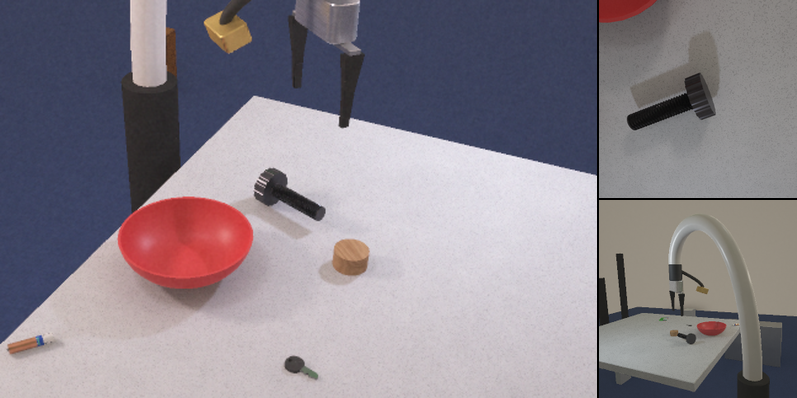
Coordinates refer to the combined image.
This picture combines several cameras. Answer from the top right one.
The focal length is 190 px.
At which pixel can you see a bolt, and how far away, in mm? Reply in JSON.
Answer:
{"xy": [677, 105], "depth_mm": 206}

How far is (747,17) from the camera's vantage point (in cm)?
20.8

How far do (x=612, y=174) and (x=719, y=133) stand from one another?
0.550 ft

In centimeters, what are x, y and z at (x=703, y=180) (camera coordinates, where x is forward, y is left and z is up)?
(26.3, -0.8, -11.8)

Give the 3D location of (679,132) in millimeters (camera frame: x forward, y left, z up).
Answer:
(247, 24, -44)

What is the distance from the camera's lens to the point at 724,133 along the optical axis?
0.242m

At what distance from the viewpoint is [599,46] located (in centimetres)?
22.9

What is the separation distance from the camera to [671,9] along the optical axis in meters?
0.213

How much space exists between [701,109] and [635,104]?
0.097m

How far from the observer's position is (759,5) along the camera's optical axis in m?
0.204

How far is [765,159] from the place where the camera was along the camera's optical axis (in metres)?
0.246

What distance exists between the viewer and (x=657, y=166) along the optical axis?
10.38 inches

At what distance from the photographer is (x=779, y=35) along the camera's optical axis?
0.209m
